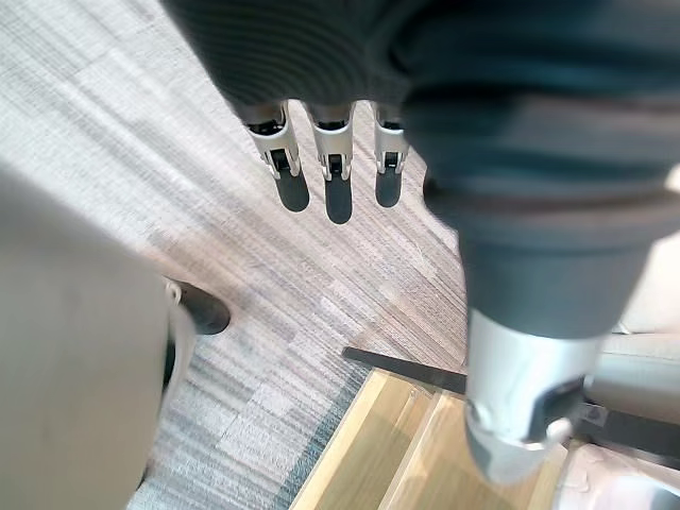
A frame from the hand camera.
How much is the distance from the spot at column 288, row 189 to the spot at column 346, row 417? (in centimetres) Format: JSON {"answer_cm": 47.9}
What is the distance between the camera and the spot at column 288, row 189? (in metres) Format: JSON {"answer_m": 0.155}
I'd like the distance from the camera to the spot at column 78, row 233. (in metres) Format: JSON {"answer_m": 0.153}
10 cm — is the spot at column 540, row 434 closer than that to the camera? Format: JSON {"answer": true}
